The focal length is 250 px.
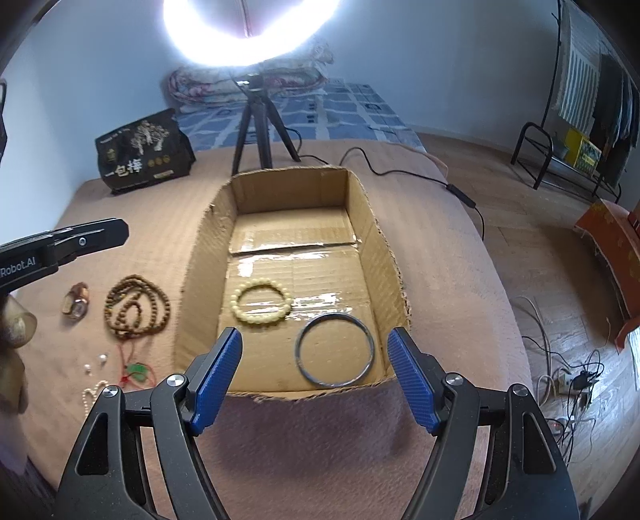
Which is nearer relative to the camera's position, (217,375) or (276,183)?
(217,375)

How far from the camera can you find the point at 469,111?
1.224m

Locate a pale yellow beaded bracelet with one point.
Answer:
[262,304]

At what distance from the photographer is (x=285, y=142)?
0.412m

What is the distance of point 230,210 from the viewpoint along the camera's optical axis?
309 mm

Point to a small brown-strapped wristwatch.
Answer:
[76,306]

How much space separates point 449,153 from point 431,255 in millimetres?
1342

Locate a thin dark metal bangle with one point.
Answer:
(335, 350)

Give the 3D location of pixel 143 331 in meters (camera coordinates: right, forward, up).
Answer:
(-0.195, 0.225, -0.075)

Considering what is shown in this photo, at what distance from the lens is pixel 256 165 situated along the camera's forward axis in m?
0.447

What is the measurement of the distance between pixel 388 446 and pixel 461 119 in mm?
1909

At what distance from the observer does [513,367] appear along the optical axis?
0.188 meters

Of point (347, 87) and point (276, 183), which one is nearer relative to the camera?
point (276, 183)

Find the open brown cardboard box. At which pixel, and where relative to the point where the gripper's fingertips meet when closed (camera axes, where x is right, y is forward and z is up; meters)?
(200, 256), offset (-0.114, 0.096, 0.046)

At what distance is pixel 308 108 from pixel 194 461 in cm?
93.8

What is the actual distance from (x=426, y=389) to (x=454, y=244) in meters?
0.293

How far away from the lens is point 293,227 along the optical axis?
0.314m

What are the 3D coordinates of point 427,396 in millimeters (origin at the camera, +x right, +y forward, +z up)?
(38, 67, -43)

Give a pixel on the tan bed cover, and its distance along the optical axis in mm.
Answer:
(132,224), 354 mm

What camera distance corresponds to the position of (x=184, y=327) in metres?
0.173

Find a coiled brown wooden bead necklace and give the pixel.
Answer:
[138,306]

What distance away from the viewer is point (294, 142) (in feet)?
1.668

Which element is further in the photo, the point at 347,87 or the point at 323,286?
the point at 347,87
